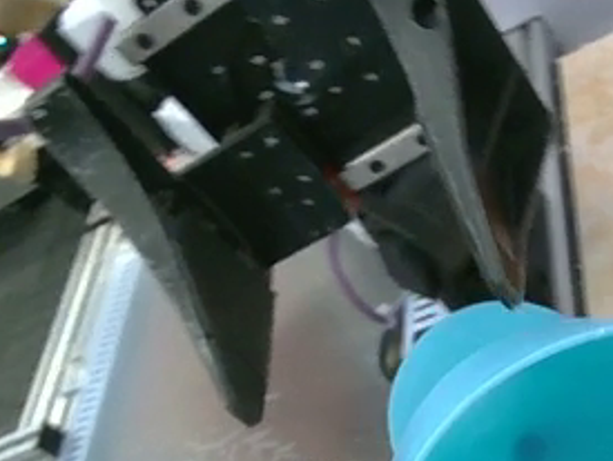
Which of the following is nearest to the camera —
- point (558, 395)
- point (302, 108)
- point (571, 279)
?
point (558, 395)

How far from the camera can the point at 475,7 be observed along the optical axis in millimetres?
255

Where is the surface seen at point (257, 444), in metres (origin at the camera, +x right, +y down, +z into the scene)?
(-0.037, 0.159, 0.644)

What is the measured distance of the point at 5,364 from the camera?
2846 millimetres

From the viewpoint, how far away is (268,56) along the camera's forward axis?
29.0 cm

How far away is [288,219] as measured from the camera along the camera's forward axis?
31.5 cm

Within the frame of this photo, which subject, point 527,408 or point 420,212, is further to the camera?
point 420,212

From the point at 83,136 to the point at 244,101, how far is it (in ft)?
0.172

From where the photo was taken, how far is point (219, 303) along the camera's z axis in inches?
11.24

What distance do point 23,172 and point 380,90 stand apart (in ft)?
4.385

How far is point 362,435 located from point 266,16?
0.374 metres

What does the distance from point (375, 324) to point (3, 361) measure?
8.092 feet

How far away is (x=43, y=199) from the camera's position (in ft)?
11.522

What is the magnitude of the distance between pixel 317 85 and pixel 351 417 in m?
0.358

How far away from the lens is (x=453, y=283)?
32.7 cm

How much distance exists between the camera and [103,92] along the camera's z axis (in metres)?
0.289

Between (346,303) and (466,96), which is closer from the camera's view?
(466,96)

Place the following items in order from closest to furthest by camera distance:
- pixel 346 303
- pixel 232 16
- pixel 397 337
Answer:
pixel 232 16, pixel 397 337, pixel 346 303

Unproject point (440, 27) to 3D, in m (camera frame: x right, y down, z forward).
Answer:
(0.036, -0.053, 0.238)

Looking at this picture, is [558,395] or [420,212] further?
[420,212]

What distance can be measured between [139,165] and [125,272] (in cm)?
67.5

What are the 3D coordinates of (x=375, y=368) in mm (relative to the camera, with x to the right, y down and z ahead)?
(49, 98, 616)

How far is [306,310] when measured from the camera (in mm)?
709
